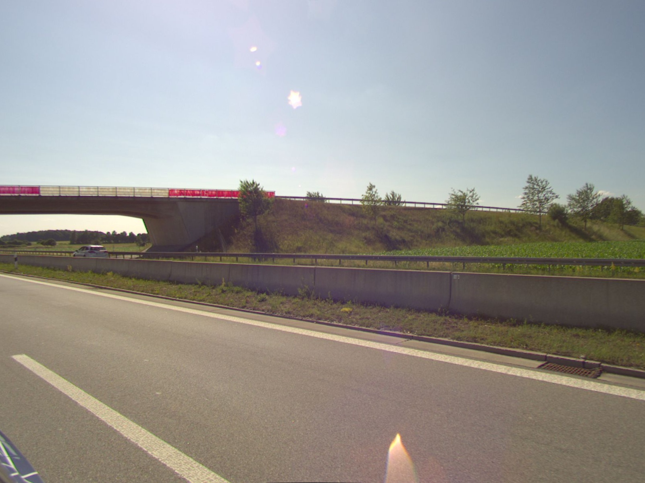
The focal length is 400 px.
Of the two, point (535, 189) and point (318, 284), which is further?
point (535, 189)

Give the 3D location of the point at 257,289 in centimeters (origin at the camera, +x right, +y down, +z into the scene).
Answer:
(-180, 129, 1113)

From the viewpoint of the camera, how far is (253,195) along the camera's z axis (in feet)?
154

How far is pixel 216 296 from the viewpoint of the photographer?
1117 centimetres

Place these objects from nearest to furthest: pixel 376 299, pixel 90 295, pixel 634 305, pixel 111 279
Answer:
1. pixel 634 305
2. pixel 376 299
3. pixel 90 295
4. pixel 111 279

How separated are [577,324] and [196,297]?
9.14m

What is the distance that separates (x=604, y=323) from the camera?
238 inches

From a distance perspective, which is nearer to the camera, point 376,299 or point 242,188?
point 376,299

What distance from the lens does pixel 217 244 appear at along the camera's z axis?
4648 centimetres

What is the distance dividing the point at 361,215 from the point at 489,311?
170 feet

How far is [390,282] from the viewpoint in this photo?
8.58 metres

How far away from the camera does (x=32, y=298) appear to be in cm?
1178

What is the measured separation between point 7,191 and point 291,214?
31965 millimetres

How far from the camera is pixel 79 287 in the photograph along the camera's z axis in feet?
50.9

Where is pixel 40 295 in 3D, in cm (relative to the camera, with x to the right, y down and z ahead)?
(-901, 167, 1271)

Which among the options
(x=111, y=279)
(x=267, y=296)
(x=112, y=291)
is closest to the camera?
(x=267, y=296)

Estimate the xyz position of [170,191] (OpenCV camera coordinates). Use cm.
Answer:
(-1894, -603, 4974)

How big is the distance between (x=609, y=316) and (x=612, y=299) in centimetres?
25

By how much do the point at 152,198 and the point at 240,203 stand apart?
455 inches

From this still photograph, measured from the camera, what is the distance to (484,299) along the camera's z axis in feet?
24.1

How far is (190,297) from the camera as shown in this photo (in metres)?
11.6

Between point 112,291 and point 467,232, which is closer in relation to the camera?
point 112,291

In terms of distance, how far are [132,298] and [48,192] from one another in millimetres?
42805
